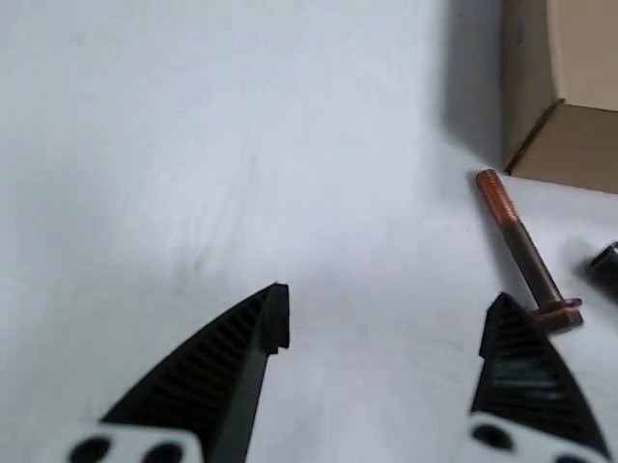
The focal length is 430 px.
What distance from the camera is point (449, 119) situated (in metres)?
0.23

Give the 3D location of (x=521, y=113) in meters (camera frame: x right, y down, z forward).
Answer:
(0.093, -0.052, 0.192)

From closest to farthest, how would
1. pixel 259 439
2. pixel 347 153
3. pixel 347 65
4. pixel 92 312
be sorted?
1. pixel 259 439
2. pixel 92 312
3. pixel 347 153
4. pixel 347 65

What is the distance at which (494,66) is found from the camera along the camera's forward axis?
0.24 meters

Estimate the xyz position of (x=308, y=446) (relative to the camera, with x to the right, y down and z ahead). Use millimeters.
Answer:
(0, 79, 160)

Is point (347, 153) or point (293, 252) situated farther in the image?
point (347, 153)

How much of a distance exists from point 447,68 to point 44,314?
232mm

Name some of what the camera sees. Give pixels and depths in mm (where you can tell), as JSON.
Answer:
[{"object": "copper bolt", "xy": [521, 249], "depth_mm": 184}, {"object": "cardboard box", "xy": [565, 87]}]

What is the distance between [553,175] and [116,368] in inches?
8.16

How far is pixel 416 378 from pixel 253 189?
0.11 m

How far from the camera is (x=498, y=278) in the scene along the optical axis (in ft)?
0.62

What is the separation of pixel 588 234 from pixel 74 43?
0.956 ft

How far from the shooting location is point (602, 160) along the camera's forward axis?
0.19 metres

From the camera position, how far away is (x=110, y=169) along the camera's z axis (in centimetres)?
21.5

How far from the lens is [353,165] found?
0.704 ft

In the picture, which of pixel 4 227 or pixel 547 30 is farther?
pixel 4 227

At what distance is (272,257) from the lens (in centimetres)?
19.3

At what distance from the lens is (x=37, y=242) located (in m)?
0.20
